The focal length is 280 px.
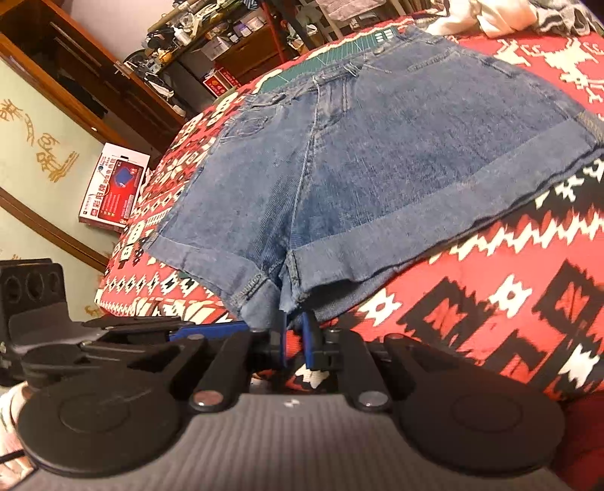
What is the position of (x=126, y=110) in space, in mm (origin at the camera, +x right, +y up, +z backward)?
(-1694, 1416, -2267)

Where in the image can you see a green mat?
(339, 56)

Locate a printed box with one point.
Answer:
(113, 188)

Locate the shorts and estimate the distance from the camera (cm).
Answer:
[396, 150], 19.7 cm

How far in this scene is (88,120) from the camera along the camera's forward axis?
134.6 cm

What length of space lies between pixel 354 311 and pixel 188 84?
2670 mm

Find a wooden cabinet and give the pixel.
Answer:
(76, 76)

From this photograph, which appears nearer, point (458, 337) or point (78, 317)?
point (458, 337)

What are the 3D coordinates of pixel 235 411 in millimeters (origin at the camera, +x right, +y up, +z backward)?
(-12, -34, -51)

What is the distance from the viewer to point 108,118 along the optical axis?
2378 mm

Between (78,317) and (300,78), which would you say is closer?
(300,78)

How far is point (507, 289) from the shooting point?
0.121 m

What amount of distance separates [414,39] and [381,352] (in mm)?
401

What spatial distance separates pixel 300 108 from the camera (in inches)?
12.50

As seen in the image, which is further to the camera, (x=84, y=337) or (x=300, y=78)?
(x=300, y=78)

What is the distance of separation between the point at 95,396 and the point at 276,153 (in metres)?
0.287

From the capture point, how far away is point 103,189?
1.372 m

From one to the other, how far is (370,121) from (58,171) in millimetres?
1827

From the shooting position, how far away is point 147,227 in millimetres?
468

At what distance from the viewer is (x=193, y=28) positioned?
137.5 cm

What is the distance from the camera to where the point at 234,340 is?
0.091 metres
